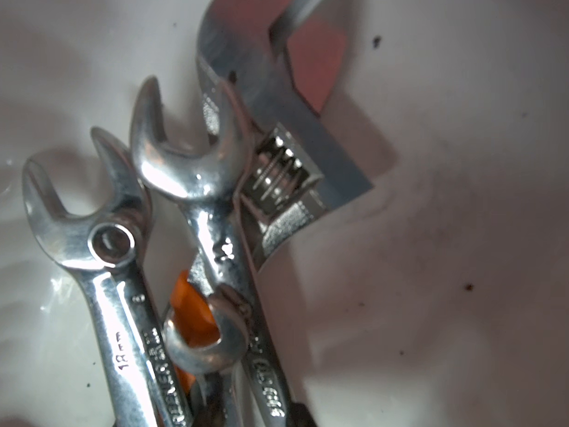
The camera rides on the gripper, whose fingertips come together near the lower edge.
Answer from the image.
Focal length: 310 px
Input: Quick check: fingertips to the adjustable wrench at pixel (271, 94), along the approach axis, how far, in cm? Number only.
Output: 2.2
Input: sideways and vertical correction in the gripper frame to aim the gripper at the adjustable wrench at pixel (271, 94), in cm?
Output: 0.5 right; 8.5 up
